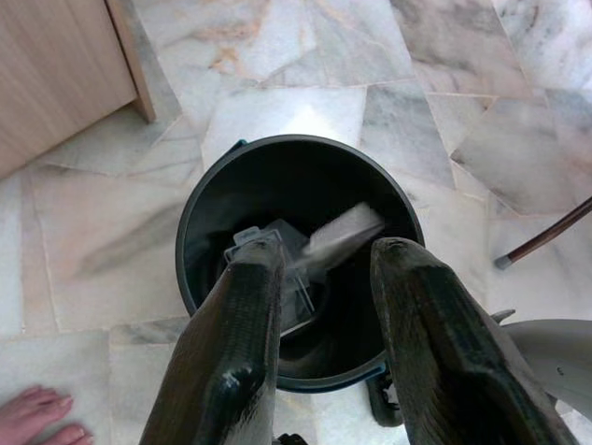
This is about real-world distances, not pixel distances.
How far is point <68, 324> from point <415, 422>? 70 centimeters
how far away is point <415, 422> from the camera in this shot 7 centimeters
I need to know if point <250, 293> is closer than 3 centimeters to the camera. no
